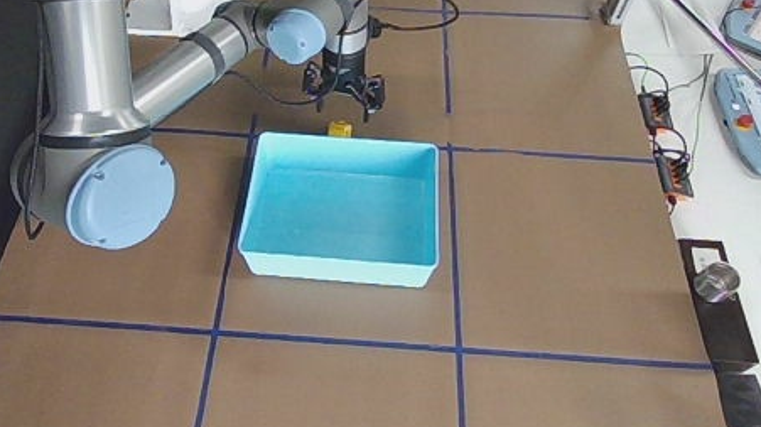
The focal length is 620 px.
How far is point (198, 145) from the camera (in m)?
1.235
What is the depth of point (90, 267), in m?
1.090
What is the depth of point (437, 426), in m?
0.940
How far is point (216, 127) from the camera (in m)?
1.269
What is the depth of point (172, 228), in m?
1.129
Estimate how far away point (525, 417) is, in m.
0.950
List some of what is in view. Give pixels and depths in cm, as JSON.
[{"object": "metal cup", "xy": [716, 282], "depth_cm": 108.5}, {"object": "turquoise plastic bin", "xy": [350, 210], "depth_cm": 114.9}]
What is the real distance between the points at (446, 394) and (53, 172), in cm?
66.6
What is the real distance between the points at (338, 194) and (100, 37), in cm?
61.9
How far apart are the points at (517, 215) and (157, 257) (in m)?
0.655
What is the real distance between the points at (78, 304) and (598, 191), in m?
0.960
